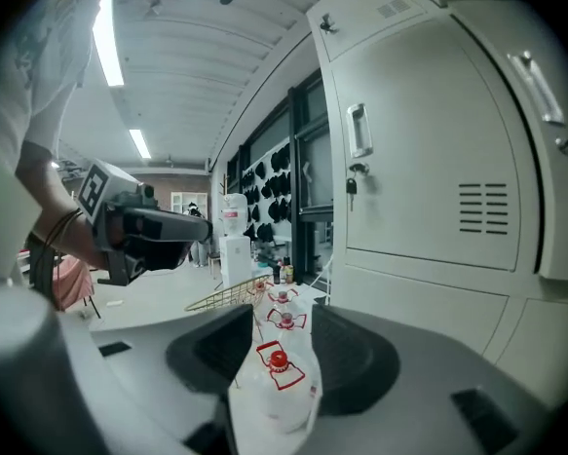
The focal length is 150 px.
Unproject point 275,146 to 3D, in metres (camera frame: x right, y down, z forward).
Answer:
(-0.113, -1.087, 1.836)

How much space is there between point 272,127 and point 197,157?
284.6 cm

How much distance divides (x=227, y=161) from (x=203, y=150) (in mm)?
709

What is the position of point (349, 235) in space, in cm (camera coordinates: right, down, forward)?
(12.0, 1.4, 25.7)

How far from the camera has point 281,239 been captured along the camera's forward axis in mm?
1849

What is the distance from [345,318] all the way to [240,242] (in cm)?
155.1

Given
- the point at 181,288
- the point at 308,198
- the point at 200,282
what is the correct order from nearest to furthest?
the point at 308,198, the point at 181,288, the point at 200,282

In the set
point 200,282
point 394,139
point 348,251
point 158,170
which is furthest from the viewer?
point 158,170

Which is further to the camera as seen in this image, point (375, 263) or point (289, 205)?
point (289, 205)

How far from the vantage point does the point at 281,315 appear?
0.721m

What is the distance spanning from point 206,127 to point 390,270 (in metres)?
3.429

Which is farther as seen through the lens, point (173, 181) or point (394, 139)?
point (173, 181)

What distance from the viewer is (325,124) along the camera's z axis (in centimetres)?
112.1

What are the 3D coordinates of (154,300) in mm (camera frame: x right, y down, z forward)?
(-1879, 1051, 1564)

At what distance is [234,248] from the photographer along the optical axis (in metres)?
1.498

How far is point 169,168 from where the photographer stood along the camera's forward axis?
3398 millimetres

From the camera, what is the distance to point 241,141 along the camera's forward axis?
2670 mm

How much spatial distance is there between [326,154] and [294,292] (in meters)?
1.193

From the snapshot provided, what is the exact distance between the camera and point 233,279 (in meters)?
1.494

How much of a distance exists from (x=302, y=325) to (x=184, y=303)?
176.8cm

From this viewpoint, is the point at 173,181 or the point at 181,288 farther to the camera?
the point at 173,181

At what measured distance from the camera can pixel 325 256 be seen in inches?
56.27

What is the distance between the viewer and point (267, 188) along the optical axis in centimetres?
194.4
